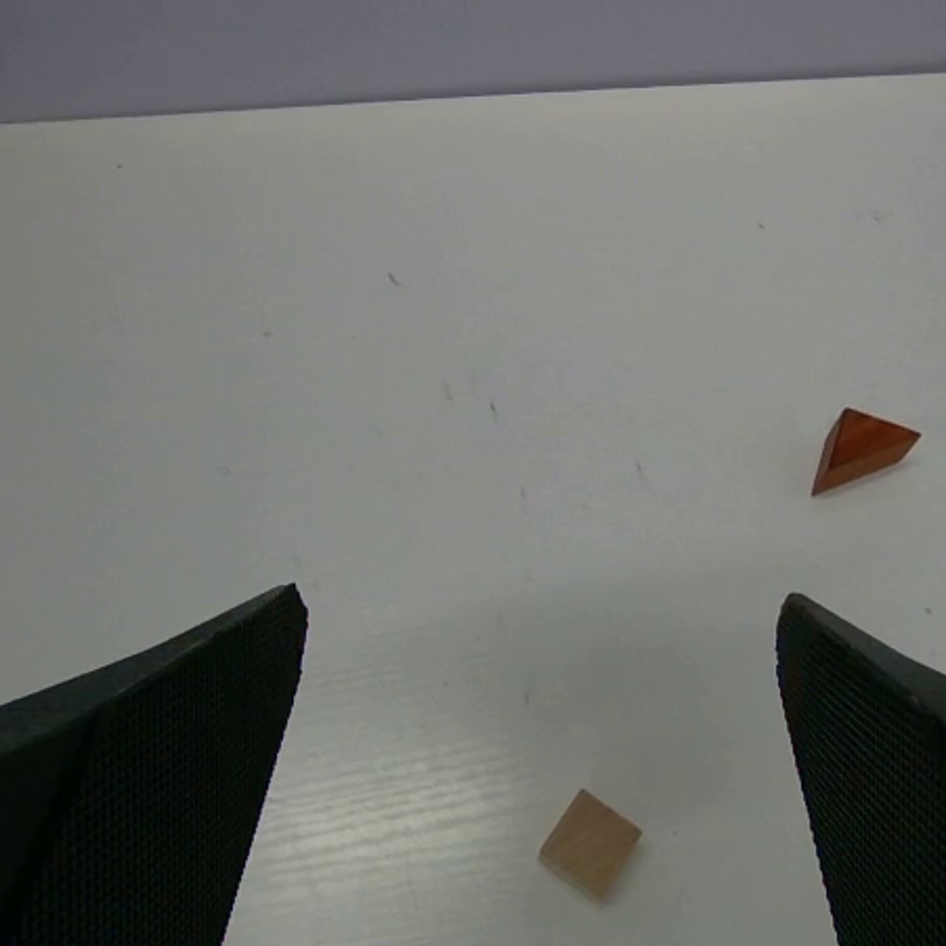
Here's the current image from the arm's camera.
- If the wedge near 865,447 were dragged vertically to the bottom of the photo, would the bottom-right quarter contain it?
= yes
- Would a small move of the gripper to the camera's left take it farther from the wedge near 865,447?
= yes
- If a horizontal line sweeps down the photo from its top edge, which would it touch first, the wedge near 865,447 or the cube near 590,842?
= the wedge
